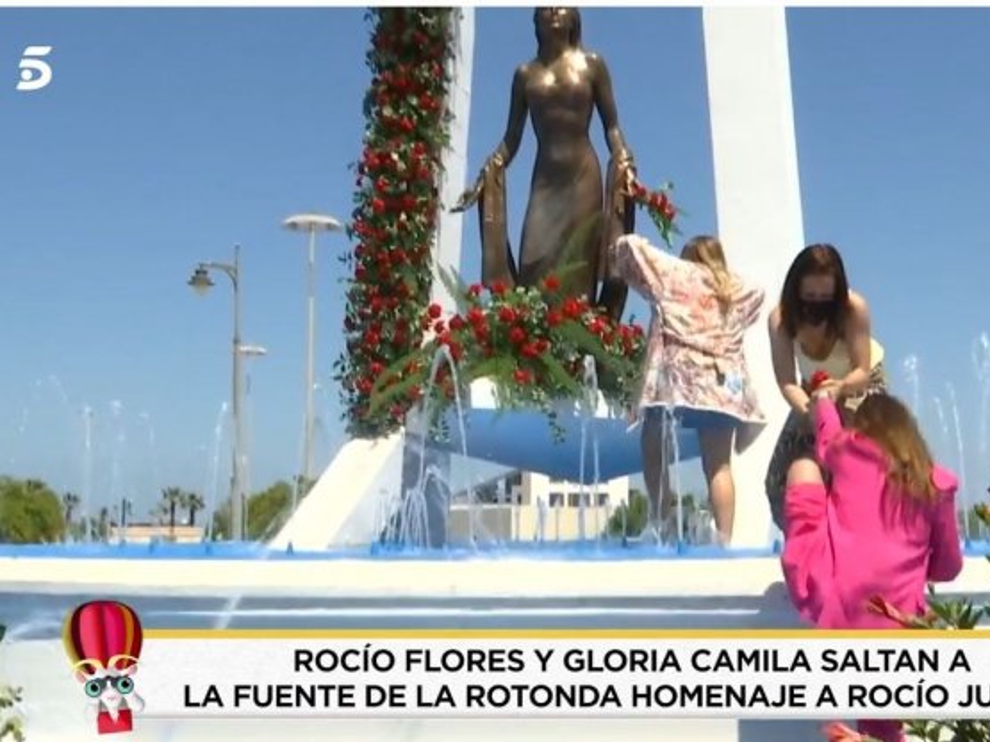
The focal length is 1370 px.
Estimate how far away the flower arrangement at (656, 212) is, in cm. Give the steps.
Endpoints: (634, 179), (677, 233)
True span ≈ 34.7 cm
Apparent span = sqrt((677 - 634)^2 + (233 - 179)^2) = 69 px
Depth = focal length * true span / apparent span = 1370 * 34.7 / 69 = 689.0 cm
